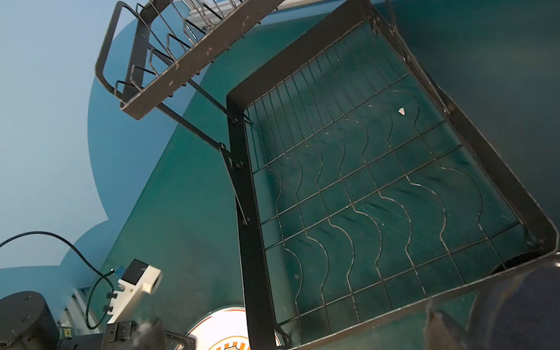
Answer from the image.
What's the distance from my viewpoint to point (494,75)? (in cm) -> 32.9
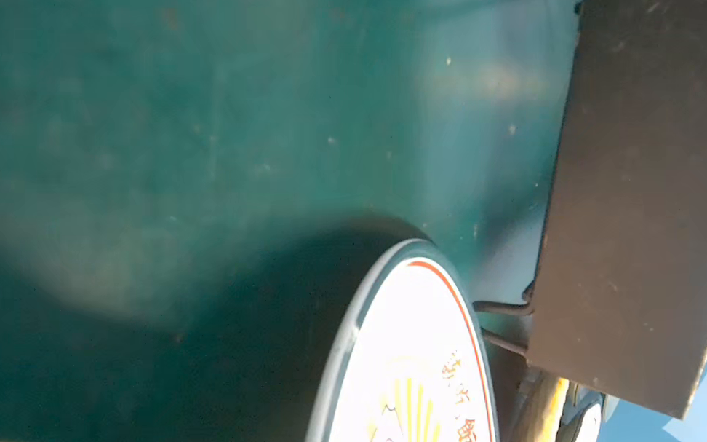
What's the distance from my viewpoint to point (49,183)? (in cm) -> 6.4
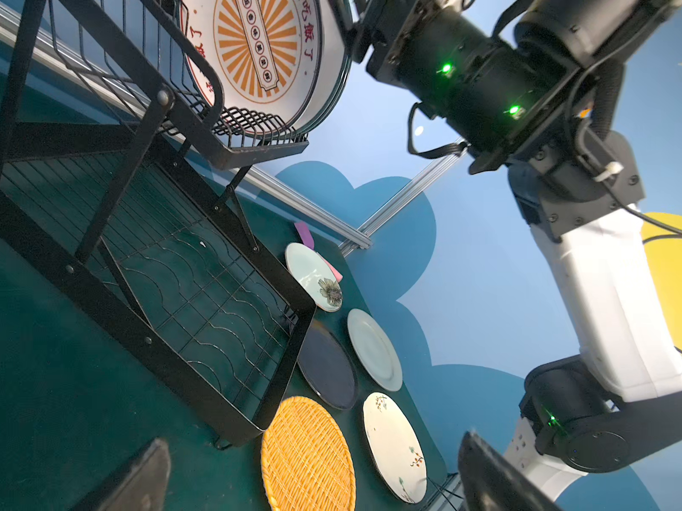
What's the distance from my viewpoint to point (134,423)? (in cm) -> 25.9
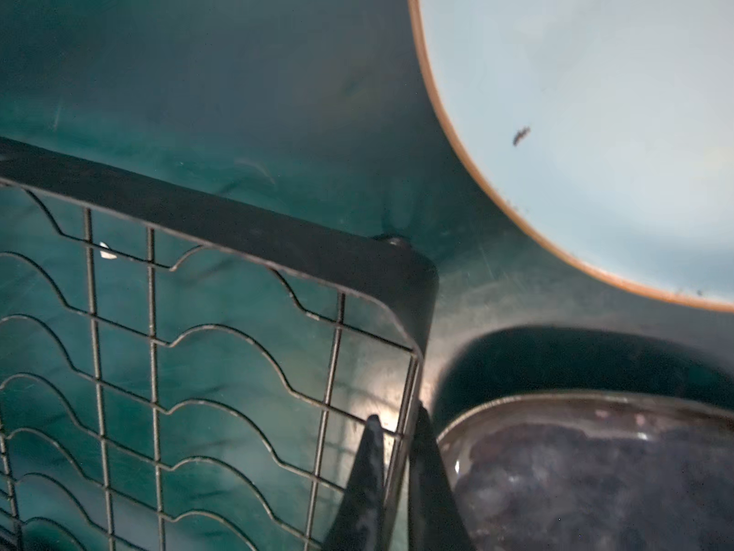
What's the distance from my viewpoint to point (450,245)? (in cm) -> 12.3
